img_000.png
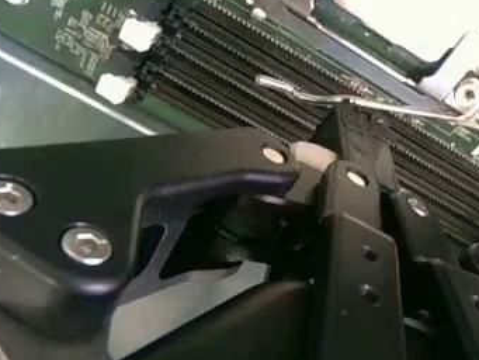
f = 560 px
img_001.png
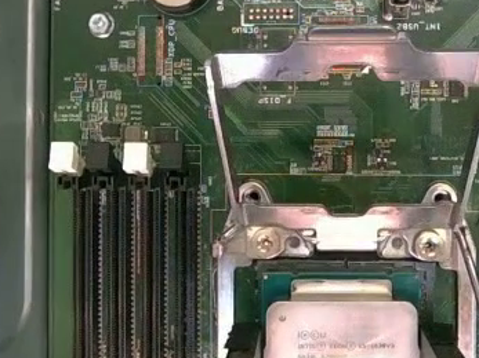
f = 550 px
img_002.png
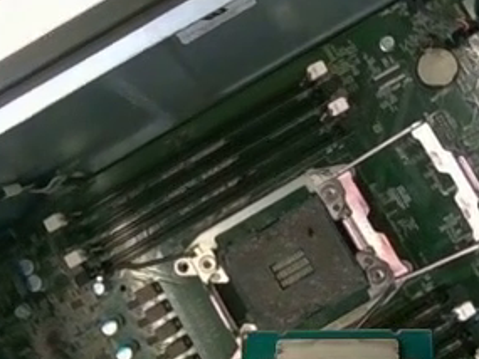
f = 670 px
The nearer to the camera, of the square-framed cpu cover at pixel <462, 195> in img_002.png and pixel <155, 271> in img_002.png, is the square-framed cpu cover at pixel <462, 195> in img_002.png.
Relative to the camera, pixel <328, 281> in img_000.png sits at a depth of 8.0 centimeters.
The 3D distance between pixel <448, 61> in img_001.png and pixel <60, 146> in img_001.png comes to 11.1 centimeters.
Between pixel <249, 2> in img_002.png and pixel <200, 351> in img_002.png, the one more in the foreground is pixel <249, 2> in img_002.png.
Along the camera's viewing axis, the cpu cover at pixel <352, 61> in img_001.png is 15.3 centimeters out.
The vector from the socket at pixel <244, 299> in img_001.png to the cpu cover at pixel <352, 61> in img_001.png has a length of 7.6 centimeters.
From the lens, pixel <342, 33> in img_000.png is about 16.5 centimeters away.
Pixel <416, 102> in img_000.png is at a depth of 17.4 centimeters.
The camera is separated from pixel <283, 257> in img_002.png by 33.1 centimeters.
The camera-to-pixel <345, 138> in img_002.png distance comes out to 33.4 centimeters.
